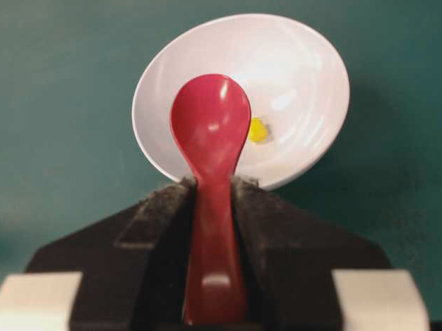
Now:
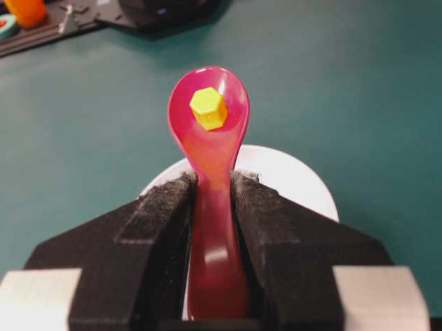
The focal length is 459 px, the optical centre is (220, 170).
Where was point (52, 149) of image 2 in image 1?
[60, 17]
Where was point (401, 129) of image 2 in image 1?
[420, 9]
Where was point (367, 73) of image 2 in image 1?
out of view
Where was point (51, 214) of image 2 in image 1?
[60, 81]
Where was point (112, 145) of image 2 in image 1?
[121, 15]
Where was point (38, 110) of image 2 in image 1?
out of view
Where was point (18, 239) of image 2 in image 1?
[28, 104]
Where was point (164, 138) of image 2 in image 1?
[175, 10]
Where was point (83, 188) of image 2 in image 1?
[92, 58]
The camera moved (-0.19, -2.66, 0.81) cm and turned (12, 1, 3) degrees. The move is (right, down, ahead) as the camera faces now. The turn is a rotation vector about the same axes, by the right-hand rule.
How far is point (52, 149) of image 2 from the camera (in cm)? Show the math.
Same point in image 1: (60, 17)
Lens distortion: small
Corrected for the turn = (60, 17) rotated by (-12, -1, -3) degrees = (53, 126)
Disparity in y = 126 - 149 = -23 px
Pixels from centre = 126 - 170 = -44 px
Depth = (focal length * move down - pixels from centre * move ahead) / disparity = (459 * (-2.66) - (-44) * 0.81) / (-23) = (-1220.94 - (-35.64)) / (-23) = -1185.3 / (-23) = 51.5 cm
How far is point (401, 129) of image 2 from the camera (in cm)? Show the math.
Same point in image 1: (420, 9)
Lens distortion: small
Corrected for the turn = (420, 9) rotated by (-12, -1, -3) degrees = (395, 102)
Disparity in y = 102 - 129 = -27 px
Pixels from centre = 102 - 170 = -68 px
Depth = (focal length * move down - pixels from centre * move ahead) / disparity = (459 * (-2.66) - (-68) * 0.81) / (-27) = (-1220.94 - (-55.08)) / (-27) = -1165.86 / (-27) = 43.2 cm
